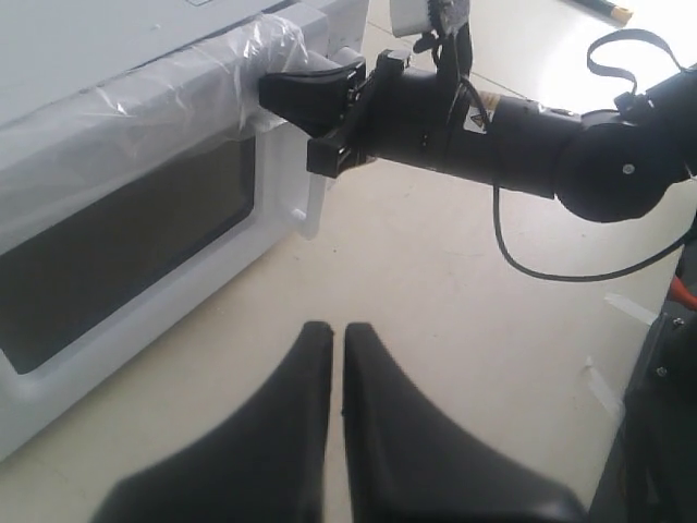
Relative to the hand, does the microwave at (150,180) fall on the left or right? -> left
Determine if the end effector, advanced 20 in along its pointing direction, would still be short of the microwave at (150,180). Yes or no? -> no
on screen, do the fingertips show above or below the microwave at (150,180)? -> below
